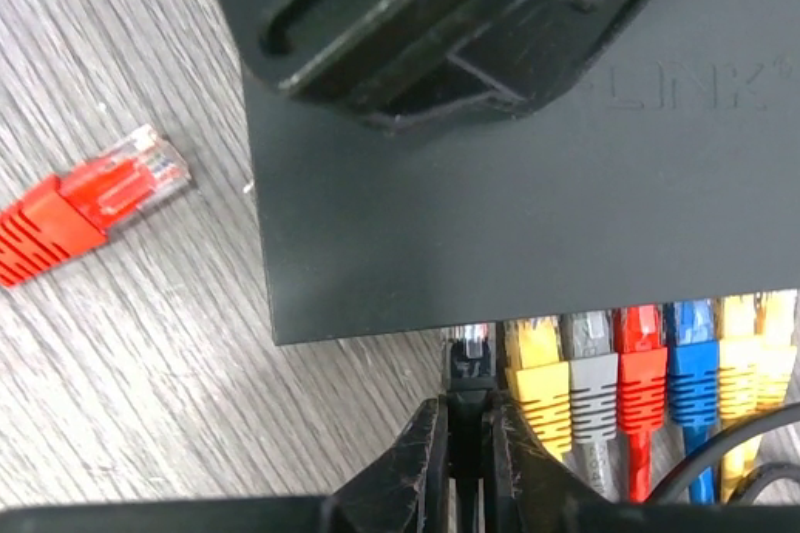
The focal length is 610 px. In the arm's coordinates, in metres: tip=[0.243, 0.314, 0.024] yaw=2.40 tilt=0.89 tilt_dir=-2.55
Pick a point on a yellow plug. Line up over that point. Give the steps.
Yellow plug: at (538, 376)
Going straight down, the gripper lands at: (472, 416)
Error right in the picture ≈ 0.012 m
Error up in the picture ≈ 0.011 m
Picture right, in the arm's axes = (cos(yaw), sin(yaw)) = (cos(2.40), sin(2.40)) = (-0.737, 0.675)
Picture up, in the arm's axes = (-sin(yaw), cos(yaw)) = (-0.675, -0.737)
Move = error right * picture right + error up * picture up = 0.012 * (-0.737, 0.675) + 0.011 * (-0.675, -0.737) = (-0.016, 0.000) m
New position = tip + move = (0.243, 0.314) + (-0.016, 0.000) = (0.227, 0.314) m
Length of the move = sqrt((-0.016)^2 + 0.000^2) = 0.016 m
Lined up before moving (within 0.02 m)? 0.016 < 0.02, so yes
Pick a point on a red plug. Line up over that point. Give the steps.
Red plug: at (61, 220)
Going straight down, the gripper lands at: (472, 416)
Error right in the picture ≈ -0.086 m
Error up in the picture ≈ 0.042 m
Picture right, in the arm's axes = (cos(yaw), sin(yaw)) = (cos(2.40), sin(2.40)) = (-0.737, 0.675)
Picture up, in the arm's axes = (-sin(yaw), cos(yaw)) = (-0.675, -0.737)
Move = error right * picture right + error up * picture up = -0.086 * (-0.737, 0.675) + 0.042 * (-0.675, -0.737) = (0.035, -0.089) m
New position = tip + move = (0.243, 0.314) + (0.035, -0.089) = (0.278, 0.225) m
Length of the move = sqrt(0.035^2 + (-0.089)^2) = 0.096 m
Lined up before moving (within 0.02 m)? 0.096 >= 0.02, so no
